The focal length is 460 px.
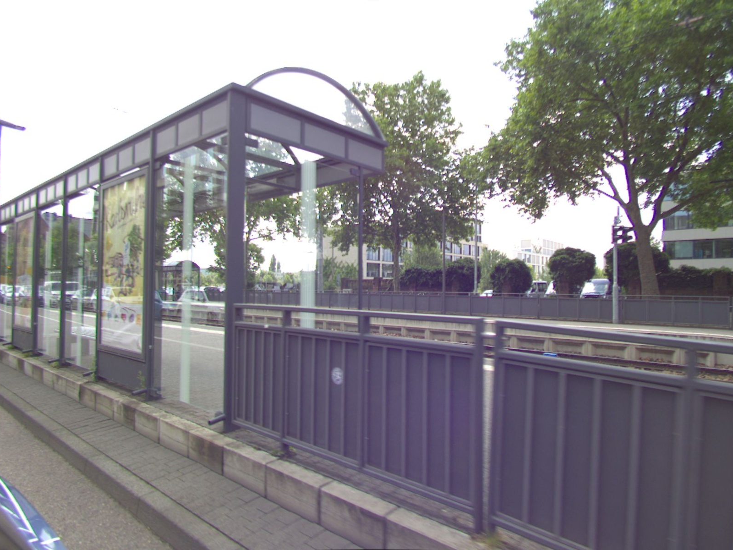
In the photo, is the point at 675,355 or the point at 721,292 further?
the point at 721,292

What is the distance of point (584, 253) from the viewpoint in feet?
111

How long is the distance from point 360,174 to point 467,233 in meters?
29.2

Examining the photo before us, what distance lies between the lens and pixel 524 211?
33.0 metres

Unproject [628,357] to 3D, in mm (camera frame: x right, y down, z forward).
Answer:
(6410, 1962, 11047)

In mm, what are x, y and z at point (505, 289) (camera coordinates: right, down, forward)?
(11348, 1158, 36938)

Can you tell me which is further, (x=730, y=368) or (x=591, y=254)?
(x=591, y=254)

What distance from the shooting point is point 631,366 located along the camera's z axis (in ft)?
33.6

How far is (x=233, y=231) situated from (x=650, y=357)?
35.7ft

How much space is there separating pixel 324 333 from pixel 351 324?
1.09 meters

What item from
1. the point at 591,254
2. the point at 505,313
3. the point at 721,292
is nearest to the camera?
the point at 505,313

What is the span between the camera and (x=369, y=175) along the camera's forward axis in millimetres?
4943

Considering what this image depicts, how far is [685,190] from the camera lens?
26.4 meters

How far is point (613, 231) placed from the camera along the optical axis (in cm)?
1464

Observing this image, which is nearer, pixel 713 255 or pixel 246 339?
pixel 246 339

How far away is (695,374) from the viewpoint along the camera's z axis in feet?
31.3

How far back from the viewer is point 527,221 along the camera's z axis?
90.5ft

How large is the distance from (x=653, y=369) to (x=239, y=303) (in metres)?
9.98

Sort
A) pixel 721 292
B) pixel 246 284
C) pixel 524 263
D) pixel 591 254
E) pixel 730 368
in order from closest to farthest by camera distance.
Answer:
pixel 246 284, pixel 730 368, pixel 721 292, pixel 591 254, pixel 524 263

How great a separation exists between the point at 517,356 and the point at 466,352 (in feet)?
4.64

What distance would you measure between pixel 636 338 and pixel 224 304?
10.8 meters

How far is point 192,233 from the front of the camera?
388 cm

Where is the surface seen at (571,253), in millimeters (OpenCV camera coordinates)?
(15430, -1591, 34116)
